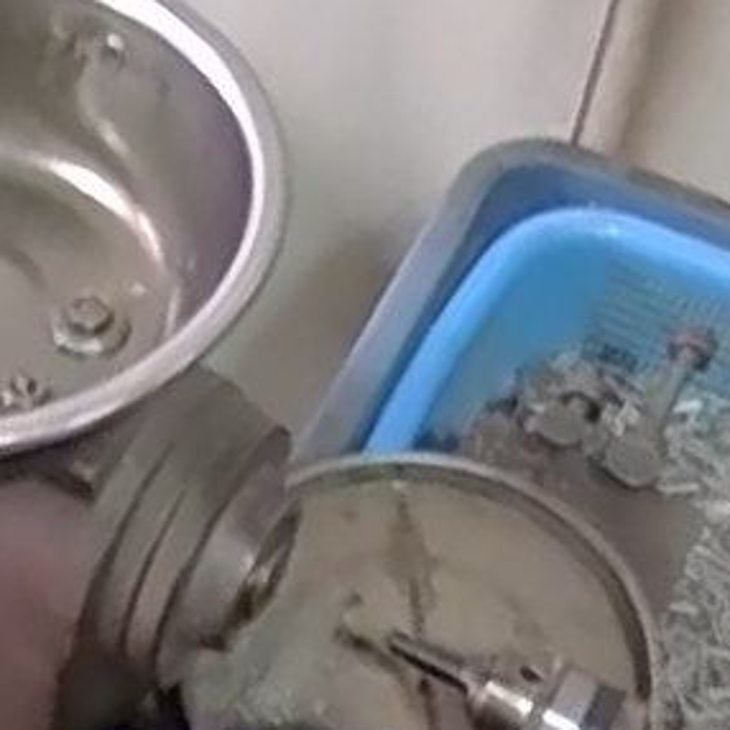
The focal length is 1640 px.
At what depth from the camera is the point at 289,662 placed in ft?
1.716

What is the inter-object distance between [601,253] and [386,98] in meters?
0.226

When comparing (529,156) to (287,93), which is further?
(287,93)

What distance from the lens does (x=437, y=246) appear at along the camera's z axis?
2.291ft

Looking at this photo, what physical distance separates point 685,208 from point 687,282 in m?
0.032

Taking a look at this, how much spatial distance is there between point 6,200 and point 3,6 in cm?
5.8

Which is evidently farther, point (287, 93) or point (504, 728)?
point (287, 93)

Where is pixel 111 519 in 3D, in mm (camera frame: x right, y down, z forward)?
(-68, 41, 438)

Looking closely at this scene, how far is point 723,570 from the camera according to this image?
27.71 inches

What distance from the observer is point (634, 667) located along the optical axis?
540 mm

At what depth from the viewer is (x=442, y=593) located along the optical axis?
0.551 meters

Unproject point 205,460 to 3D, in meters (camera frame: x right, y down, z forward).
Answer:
(-0.044, 0.026, 0.447)

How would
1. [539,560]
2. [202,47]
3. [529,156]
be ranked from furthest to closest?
[529,156] → [539,560] → [202,47]

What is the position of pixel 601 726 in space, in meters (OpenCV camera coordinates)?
(0.063, 0.096, 0.445)

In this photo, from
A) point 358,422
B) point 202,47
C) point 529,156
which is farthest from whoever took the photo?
point 529,156

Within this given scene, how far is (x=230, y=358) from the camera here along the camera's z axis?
97.5cm

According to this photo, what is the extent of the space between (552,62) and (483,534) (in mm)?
375

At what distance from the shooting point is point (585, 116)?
880 mm

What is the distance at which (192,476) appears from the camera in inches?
17.52

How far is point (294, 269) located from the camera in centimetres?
98.7

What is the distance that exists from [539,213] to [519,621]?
0.768 ft

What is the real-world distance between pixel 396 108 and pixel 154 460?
1.650 ft
